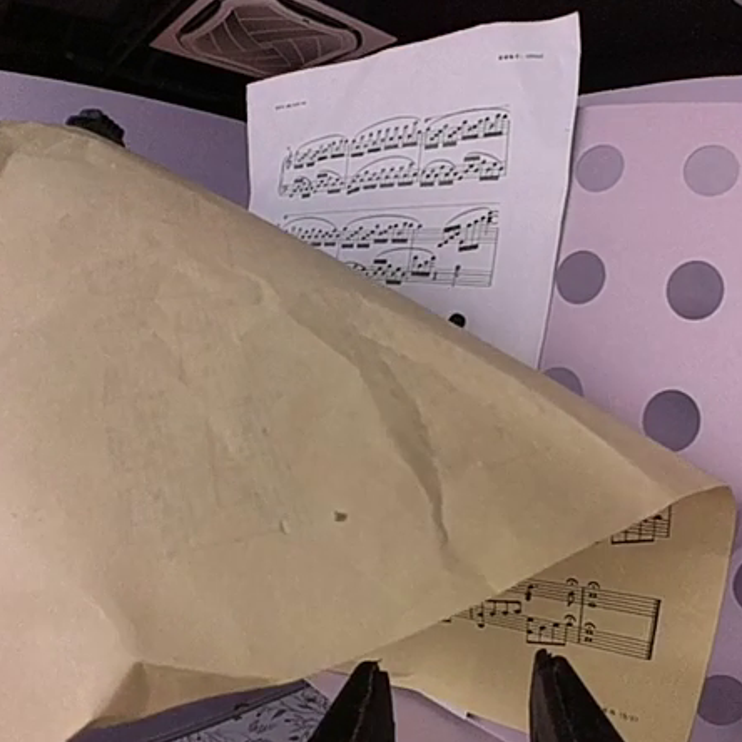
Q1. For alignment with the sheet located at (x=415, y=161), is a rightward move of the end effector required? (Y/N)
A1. N.

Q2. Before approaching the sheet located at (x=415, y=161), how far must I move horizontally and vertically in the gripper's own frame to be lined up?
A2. Move 18 mm left and 78 mm up.

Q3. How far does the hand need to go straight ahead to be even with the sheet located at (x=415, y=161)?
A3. 202 mm in the pointing direction.

